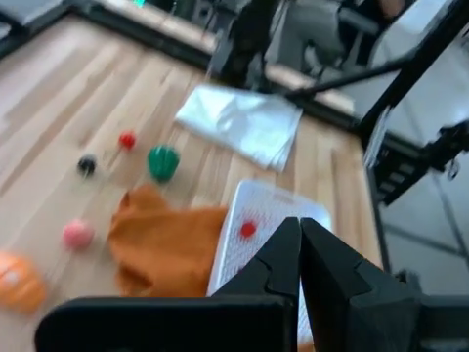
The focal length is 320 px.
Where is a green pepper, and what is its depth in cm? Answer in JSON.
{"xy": [163, 159], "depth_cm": 48.1}
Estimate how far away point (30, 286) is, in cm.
32.2
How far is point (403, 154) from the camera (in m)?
0.870
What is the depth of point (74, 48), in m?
0.603
